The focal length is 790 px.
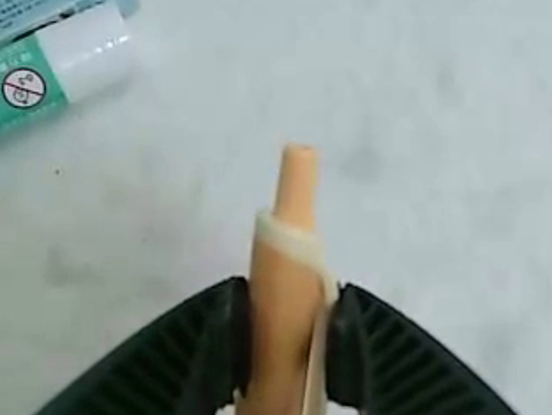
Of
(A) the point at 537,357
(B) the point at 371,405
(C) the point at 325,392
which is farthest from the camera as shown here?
(A) the point at 537,357

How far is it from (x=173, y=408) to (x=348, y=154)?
128 mm

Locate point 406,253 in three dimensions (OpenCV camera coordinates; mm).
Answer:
(35, 12, 210)

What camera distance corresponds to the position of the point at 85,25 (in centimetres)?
20.4

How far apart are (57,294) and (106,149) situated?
4.2 centimetres

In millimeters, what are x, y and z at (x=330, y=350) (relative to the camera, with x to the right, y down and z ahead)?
(9, 23, 126)

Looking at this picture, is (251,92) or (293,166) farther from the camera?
(251,92)

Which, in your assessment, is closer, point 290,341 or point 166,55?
point 290,341

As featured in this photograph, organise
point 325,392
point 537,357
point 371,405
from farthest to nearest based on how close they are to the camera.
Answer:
1. point 537,357
2. point 325,392
3. point 371,405

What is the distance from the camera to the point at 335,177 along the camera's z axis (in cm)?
21.8

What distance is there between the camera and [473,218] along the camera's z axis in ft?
0.700

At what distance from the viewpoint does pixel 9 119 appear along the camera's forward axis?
0.201 m

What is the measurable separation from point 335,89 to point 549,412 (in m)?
0.103

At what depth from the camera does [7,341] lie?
0.203 meters

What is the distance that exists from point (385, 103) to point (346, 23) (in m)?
0.029

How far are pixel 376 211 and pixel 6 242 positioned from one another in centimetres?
9.8

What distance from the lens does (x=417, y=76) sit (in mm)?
228

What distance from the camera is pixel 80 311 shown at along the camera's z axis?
0.675 ft

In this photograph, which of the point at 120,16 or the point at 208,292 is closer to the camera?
the point at 208,292

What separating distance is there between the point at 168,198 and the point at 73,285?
0.033 m

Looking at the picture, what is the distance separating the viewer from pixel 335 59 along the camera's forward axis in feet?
0.757

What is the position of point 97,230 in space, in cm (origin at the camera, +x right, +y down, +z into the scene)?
(-4.7, 0.6, 21.3)

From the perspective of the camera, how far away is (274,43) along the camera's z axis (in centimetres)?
23.3
